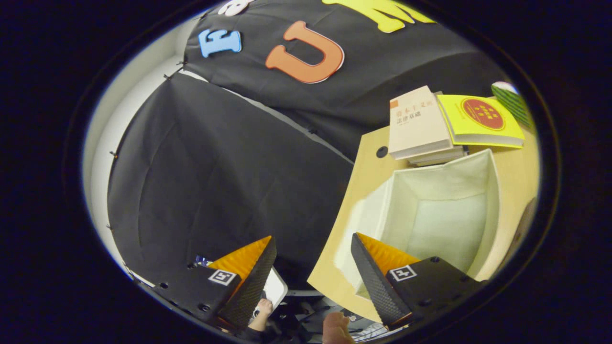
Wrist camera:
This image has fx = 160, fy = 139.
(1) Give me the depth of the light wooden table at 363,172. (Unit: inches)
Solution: about 24.4 inches
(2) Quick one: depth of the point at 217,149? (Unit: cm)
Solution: about 74.7 centimeters
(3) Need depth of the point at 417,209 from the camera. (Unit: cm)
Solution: about 31.4 centimeters
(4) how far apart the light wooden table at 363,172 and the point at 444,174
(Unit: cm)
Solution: about 42.9 centimeters
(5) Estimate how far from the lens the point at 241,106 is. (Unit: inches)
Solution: about 29.8 inches
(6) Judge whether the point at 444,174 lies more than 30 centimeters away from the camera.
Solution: no
